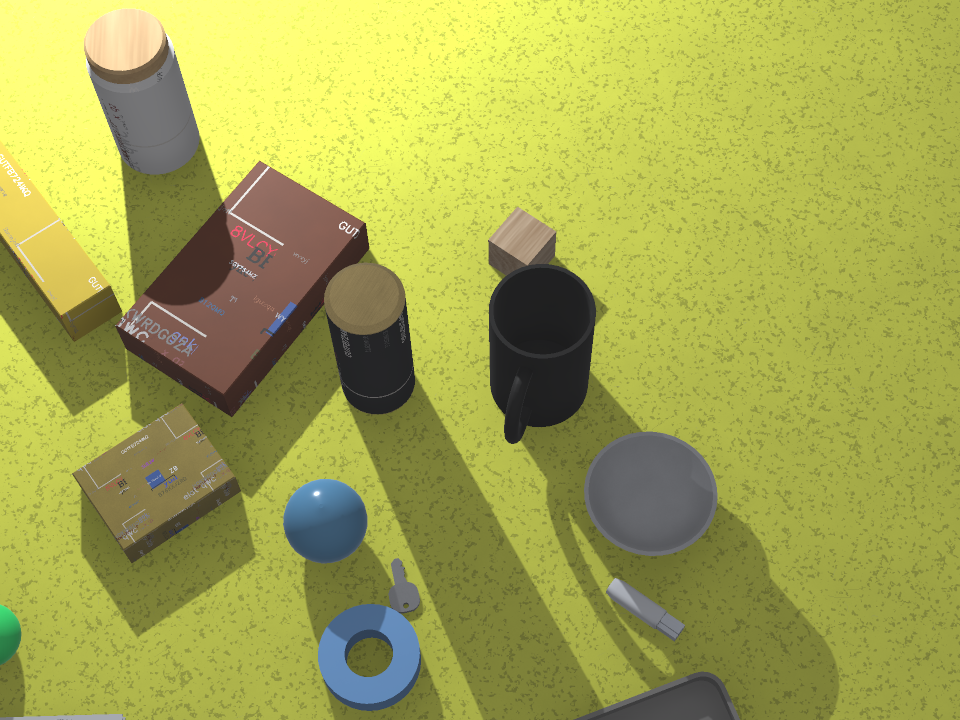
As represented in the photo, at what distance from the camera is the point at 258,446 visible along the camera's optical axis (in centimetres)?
113.0

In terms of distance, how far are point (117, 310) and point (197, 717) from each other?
1.021 ft

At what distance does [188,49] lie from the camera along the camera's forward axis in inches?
50.58

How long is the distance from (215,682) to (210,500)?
0.124 meters

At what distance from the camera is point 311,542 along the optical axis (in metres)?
1.049

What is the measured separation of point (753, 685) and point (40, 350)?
562 mm

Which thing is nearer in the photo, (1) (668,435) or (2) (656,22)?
(1) (668,435)

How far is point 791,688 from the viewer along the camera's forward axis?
104.8cm

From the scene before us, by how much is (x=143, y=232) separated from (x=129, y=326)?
0.108m

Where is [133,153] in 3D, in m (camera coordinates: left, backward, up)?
(0.262, -1.203, 0.156)

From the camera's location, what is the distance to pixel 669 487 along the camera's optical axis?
1108mm

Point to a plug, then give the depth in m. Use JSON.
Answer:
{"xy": [644, 608], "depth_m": 1.060}

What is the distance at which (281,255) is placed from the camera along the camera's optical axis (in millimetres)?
1154

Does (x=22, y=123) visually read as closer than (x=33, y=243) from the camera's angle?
No

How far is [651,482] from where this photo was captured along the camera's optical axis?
3.640 ft

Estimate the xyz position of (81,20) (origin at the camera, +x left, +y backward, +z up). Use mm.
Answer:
(326, -1299, 278)

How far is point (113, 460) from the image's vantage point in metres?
1.096

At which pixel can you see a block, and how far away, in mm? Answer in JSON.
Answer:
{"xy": [521, 243], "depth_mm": 1159}

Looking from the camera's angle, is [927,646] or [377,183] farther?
[377,183]
